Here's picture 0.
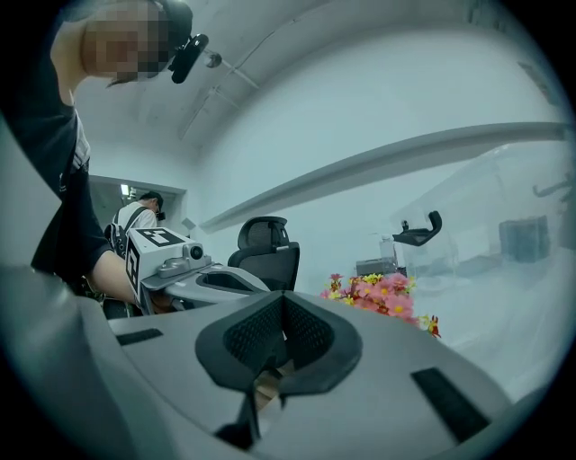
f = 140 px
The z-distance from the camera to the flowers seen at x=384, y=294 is 14 cm.
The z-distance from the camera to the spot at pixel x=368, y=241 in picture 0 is 84 cm.
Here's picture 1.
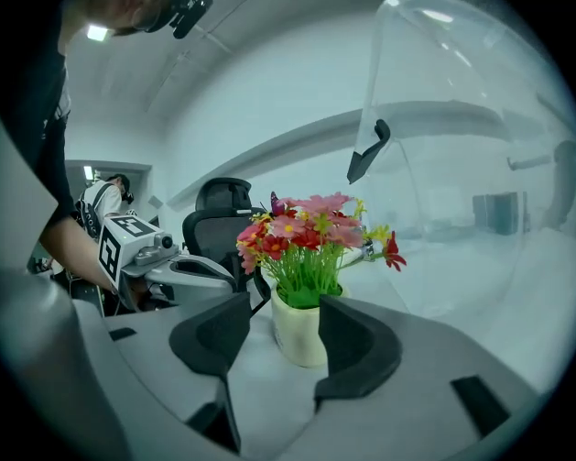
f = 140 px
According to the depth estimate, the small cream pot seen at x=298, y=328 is 12 cm from the camera.
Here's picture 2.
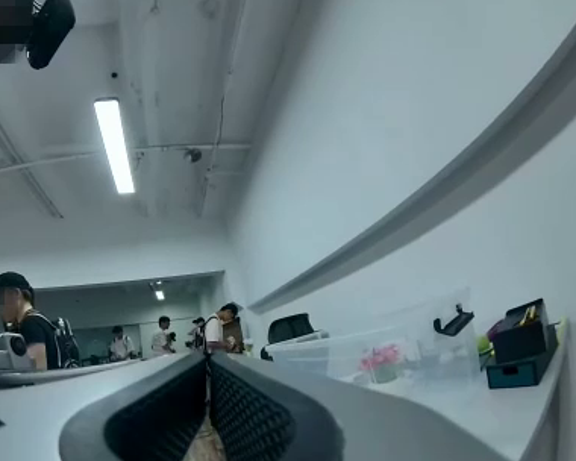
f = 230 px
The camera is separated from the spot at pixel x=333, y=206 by 161 cm.
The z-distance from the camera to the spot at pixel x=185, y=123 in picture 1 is 133 cm.
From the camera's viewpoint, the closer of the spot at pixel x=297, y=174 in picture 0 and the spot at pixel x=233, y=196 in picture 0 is the spot at pixel x=297, y=174 in picture 0.
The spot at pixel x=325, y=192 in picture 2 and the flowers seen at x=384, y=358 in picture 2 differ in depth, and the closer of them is the flowers seen at x=384, y=358 in picture 2.
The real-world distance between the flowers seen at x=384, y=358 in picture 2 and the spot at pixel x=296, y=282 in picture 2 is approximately 193 cm.
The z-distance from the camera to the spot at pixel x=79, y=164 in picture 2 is 212 cm.
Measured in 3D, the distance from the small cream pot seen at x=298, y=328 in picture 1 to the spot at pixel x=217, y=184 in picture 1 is 65 cm.
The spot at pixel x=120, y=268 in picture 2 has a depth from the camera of 282 cm.
